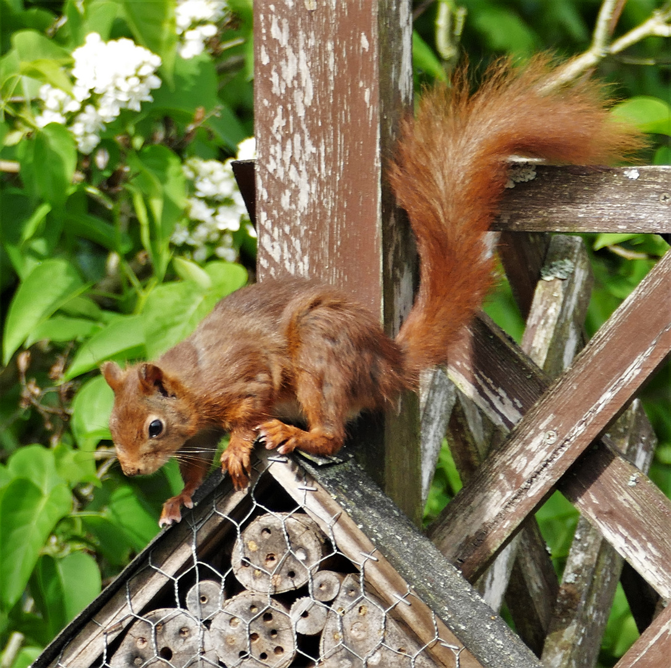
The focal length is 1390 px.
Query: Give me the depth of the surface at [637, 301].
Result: approximately 28.2in
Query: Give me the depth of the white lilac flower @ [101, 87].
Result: approximately 35.6in
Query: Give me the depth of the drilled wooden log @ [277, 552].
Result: approximately 25.7in
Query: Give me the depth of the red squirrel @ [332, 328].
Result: approximately 27.8in
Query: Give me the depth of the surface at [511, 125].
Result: approximately 28.8in
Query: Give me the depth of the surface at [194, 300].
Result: approximately 34.0in
